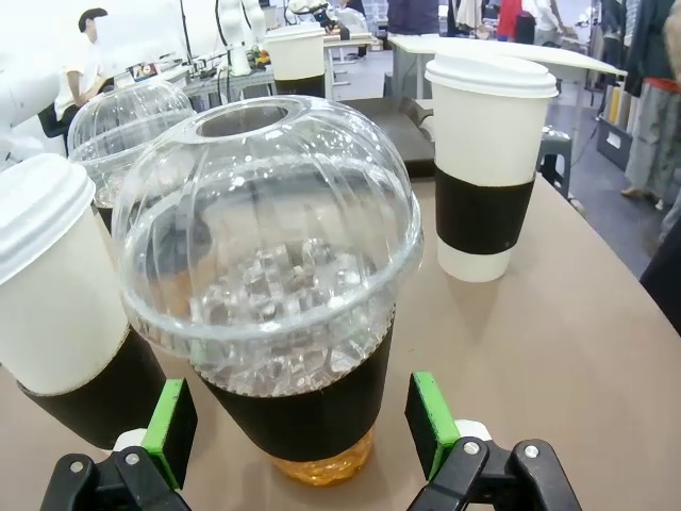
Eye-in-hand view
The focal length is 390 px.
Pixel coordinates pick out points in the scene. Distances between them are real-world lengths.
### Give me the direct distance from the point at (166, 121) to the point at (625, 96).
It's about 3.268 m.

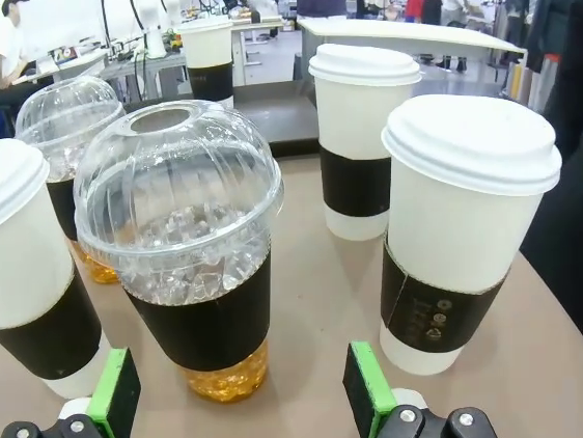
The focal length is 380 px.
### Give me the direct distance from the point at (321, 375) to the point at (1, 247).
It's about 0.206 m.

